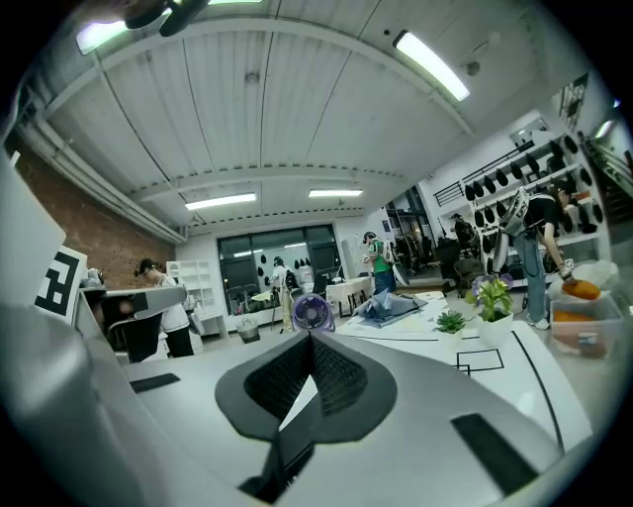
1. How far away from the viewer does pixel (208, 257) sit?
Approximately 3.40m
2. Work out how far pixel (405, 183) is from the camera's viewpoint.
Approximately 3.16m
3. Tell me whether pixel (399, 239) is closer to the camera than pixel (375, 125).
No
